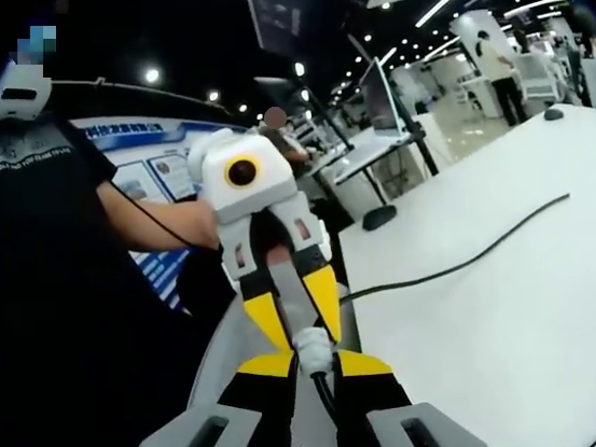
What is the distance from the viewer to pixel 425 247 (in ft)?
1.229

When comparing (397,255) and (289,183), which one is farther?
(397,255)

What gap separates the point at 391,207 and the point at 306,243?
0.453 m

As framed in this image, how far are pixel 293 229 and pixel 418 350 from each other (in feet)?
0.699

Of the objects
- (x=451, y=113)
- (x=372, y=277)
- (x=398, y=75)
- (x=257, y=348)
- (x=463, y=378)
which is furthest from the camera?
(x=398, y=75)

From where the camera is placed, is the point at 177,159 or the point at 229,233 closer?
the point at 229,233

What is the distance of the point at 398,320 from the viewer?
28.0 centimetres

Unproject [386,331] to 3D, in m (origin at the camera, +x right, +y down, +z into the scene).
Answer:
(0.124, 0.150, 0.277)

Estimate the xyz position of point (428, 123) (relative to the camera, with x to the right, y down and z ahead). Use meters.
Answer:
(1.098, -0.885, 1.589)

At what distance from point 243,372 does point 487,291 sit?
30.3cm

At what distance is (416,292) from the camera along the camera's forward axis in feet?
0.987

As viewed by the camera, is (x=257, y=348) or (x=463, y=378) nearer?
(x=463, y=378)

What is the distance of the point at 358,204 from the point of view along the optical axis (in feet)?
6.154

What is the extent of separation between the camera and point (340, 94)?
4811 millimetres

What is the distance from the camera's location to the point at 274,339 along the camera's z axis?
12.4cm

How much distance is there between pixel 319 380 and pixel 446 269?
0.969 feet

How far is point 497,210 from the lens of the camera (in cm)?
30.5

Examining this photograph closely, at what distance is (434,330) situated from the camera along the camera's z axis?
226 millimetres

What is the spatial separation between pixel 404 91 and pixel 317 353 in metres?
5.954

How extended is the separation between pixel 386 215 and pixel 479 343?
40.4cm

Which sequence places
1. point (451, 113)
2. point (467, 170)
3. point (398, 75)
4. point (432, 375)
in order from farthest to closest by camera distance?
1. point (398, 75)
2. point (451, 113)
3. point (467, 170)
4. point (432, 375)

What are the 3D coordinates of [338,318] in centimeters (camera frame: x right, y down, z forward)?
(2.4, 5.6, 12.6)

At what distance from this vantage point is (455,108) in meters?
3.513
